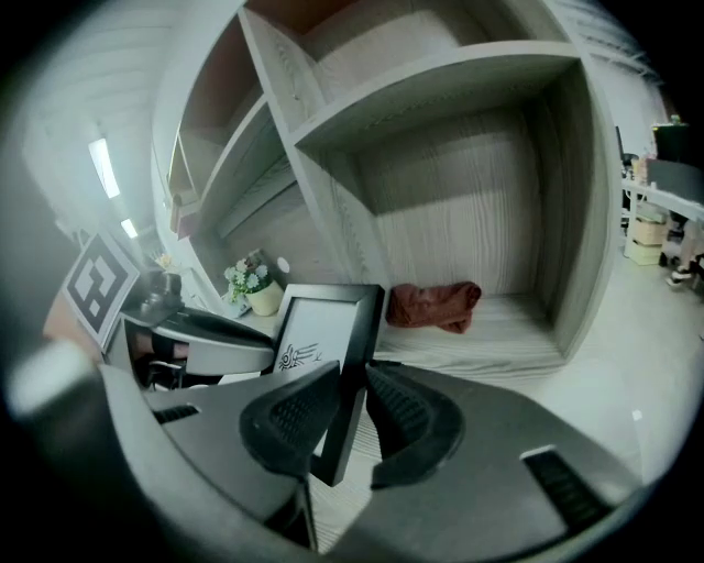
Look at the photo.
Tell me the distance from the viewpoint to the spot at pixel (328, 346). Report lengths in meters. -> About 0.128 metres from the camera.
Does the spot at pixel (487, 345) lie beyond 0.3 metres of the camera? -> No.
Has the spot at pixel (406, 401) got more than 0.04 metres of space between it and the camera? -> Yes.
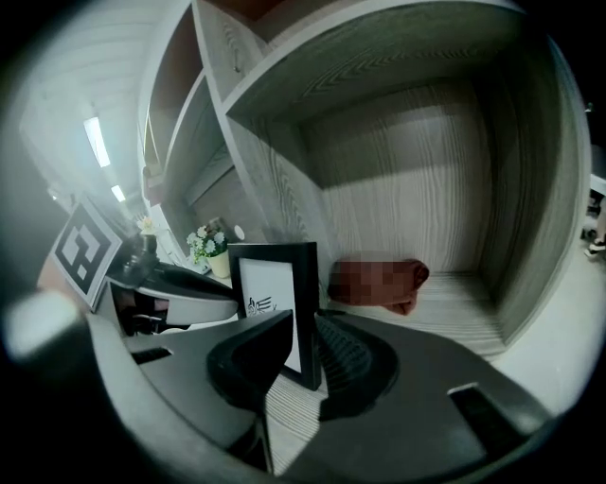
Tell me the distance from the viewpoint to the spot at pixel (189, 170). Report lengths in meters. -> About 0.301 metres from the camera.
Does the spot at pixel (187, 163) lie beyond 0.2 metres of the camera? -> Yes.
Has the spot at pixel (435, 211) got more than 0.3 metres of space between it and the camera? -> No.
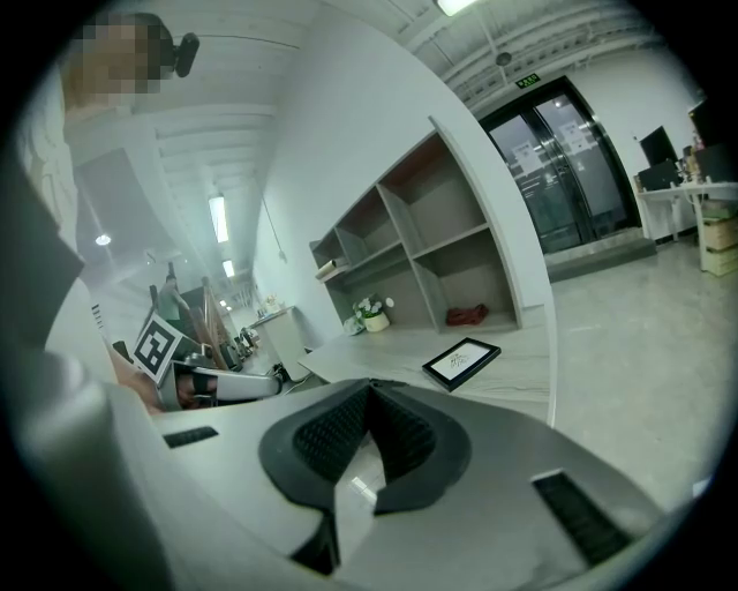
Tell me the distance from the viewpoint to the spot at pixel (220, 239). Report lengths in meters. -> About 2.293 metres from the camera.
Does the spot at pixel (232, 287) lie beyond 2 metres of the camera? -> Yes.
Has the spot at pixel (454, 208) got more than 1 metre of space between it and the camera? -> No.
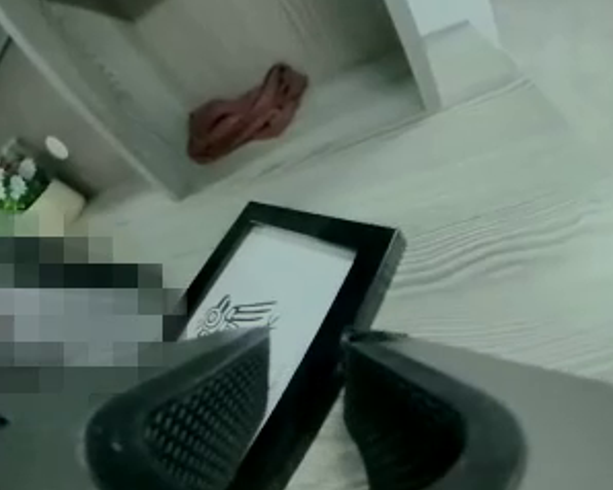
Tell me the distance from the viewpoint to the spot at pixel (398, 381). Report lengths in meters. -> About 0.082 metres from the camera.
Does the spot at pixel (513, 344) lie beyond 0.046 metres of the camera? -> Yes.
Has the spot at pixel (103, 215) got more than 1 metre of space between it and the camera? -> No.
